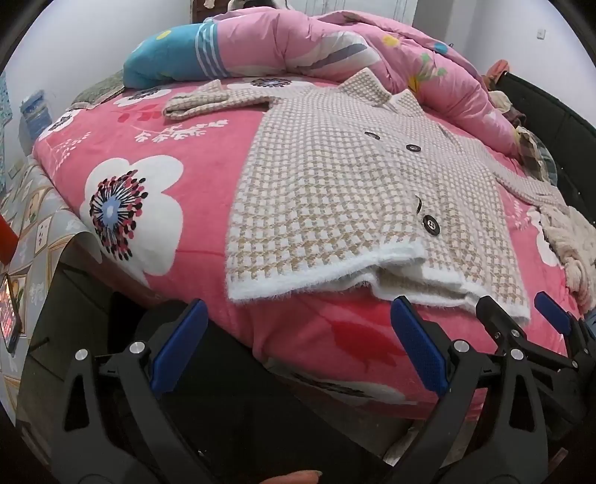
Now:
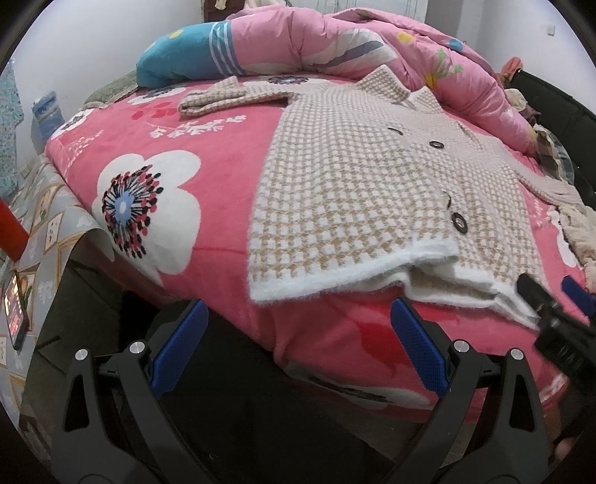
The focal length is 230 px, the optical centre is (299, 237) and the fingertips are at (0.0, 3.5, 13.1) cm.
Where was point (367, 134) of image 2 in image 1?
[343, 140]
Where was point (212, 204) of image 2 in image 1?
[193, 209]
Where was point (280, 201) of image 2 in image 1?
[257, 206]
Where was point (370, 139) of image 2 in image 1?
[346, 144]
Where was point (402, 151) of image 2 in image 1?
[376, 156]
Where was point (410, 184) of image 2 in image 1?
[382, 188]
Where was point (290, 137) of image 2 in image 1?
[269, 143]
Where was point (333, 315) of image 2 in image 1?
[306, 313]
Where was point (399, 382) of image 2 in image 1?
[373, 377]
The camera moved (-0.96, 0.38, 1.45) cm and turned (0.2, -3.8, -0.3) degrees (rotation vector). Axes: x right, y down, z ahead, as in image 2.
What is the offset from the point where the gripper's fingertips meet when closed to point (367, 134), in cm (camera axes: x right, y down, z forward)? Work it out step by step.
Same point in image 1: (343, 140)
Lens distortion: too large to triangulate
Depth by eye ≈ 28.3 cm
Right of the camera ≈ 9.4 cm
Down from the camera ≈ -14.1 cm
From the fingertips = (right, down, depth) − fingertips = (9.4, -14.1, 28.3) − (0.0, 3.5, 13.1) = (9.4, -17.6, 15.2) cm
If I closed now, would that point be between the fingertips? no
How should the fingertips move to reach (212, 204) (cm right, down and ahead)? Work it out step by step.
Same point in image 1: (193, 209)
Lens distortion: small
With the camera's turn undone = (193, 209) rotated by (-0.2, 3.8, 0.3) degrees = (211, 210)
Disparity in y = 210 − 204 = 6 px, too small to triangulate
Depth by eye ≈ 23.2 cm
Right of the camera ≈ -9.4 cm
Down from the camera ≈ -3.5 cm
From the fingertips = (right, down, depth) − fingertips = (-9.4, -3.5, 23.2) − (0.0, 3.5, 13.1) = (-9.4, -7.0, 10.1) cm
If I closed now, would that point be between the fingertips? no
